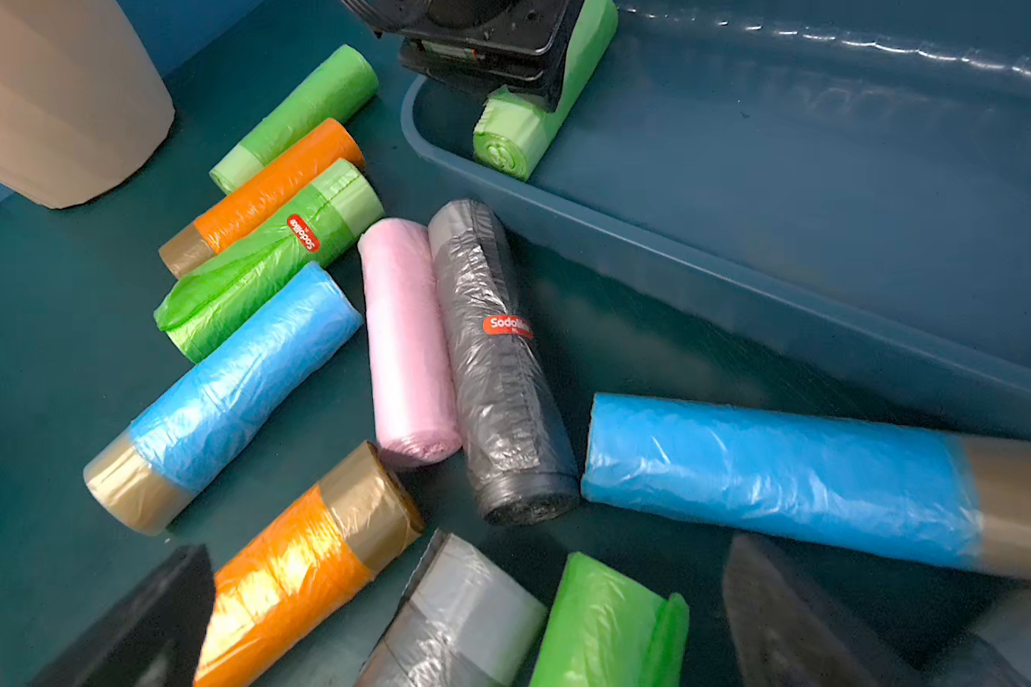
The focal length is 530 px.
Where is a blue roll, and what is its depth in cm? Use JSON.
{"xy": [210, 412], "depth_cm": 27.6}
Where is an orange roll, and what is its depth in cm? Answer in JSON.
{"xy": [246, 207], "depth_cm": 36.2}
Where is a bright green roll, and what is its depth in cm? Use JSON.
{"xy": [605, 682], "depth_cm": 17.2}
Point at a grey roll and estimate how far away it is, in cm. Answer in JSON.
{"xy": [517, 448], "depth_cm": 21.6}
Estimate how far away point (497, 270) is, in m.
0.274
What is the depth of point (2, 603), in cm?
29.3
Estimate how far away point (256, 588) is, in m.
0.219
